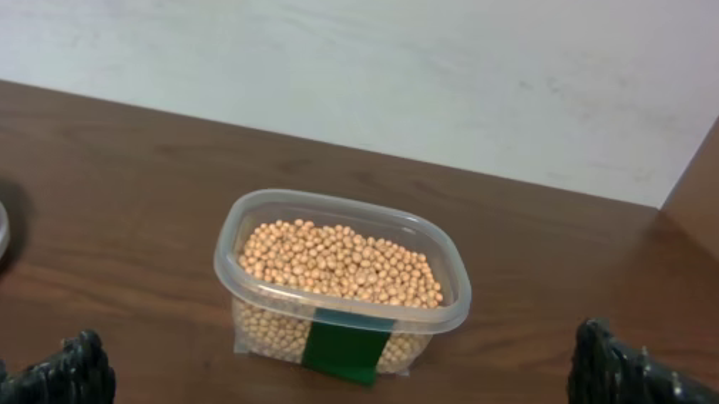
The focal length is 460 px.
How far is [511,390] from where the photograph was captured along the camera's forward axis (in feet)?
1.049

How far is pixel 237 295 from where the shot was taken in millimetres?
248

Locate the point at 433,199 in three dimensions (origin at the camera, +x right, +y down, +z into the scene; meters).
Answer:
(0.086, -0.002, 0.548)

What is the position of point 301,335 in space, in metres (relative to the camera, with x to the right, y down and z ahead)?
(-0.035, 0.079, 0.269)

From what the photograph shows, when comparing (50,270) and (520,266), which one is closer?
(50,270)

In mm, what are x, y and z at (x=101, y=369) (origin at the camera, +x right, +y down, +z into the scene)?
(-52, 34, 89)

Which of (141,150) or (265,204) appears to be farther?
(141,150)

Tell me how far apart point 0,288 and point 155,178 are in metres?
0.182

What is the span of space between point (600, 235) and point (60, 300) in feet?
1.830

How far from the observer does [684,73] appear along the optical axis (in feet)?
2.017

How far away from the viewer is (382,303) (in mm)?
281

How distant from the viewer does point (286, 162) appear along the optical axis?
54.1 centimetres

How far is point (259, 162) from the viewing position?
525 mm

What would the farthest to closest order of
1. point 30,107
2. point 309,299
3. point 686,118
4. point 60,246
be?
point 686,118
point 30,107
point 60,246
point 309,299

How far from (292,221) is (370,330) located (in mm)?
115

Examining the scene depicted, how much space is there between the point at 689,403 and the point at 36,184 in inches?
18.56

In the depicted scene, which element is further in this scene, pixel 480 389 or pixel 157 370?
pixel 480 389

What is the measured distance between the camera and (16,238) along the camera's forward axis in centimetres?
33.1

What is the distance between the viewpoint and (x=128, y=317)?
11.58 inches

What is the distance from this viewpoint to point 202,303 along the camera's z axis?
321 mm

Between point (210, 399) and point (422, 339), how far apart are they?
0.424 ft

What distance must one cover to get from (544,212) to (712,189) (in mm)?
240

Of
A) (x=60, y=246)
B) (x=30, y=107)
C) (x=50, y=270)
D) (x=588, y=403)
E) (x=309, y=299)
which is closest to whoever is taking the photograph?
(x=588, y=403)
